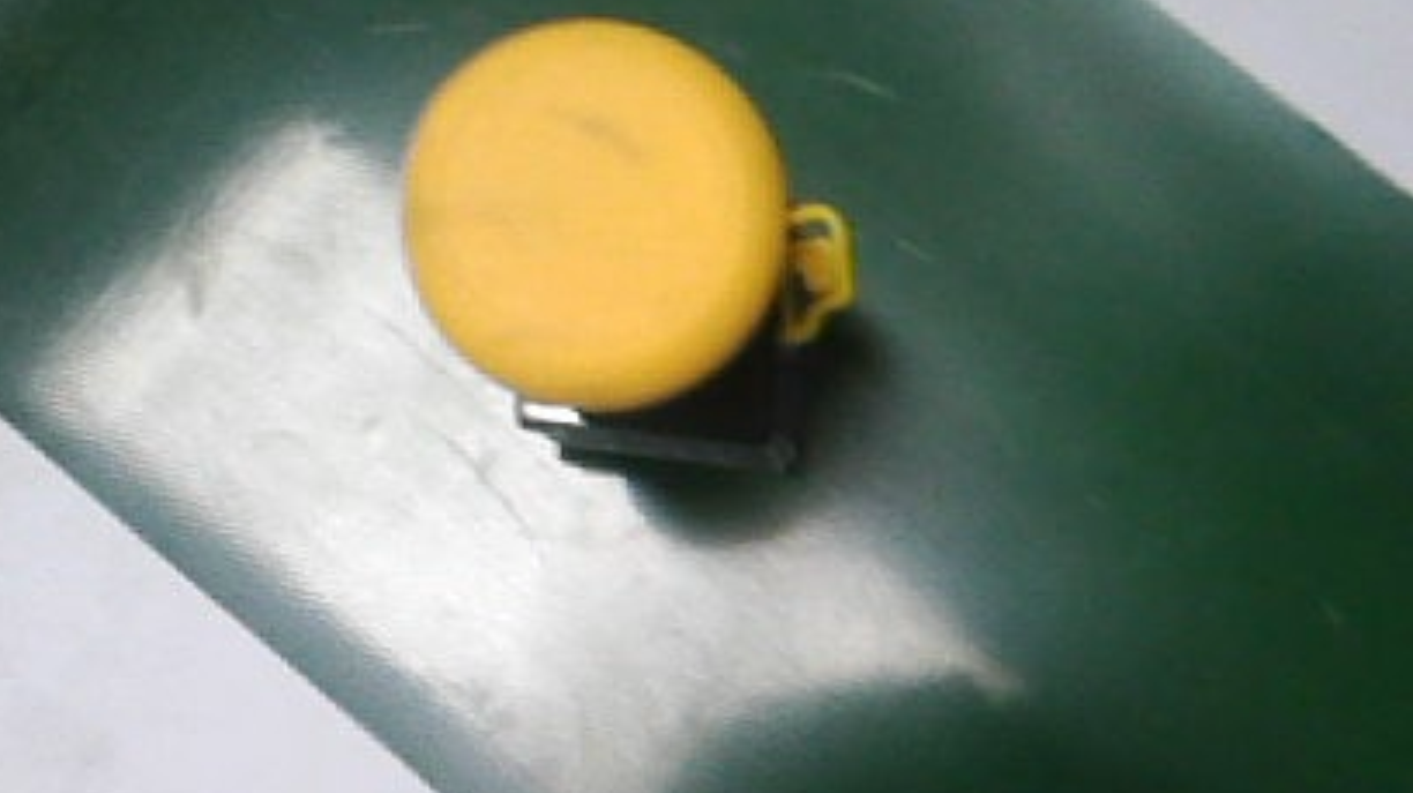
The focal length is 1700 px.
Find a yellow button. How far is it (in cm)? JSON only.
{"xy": [597, 178], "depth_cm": 16.6}
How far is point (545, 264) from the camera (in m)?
0.165
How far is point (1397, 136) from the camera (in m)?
0.303
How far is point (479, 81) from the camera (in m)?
0.168
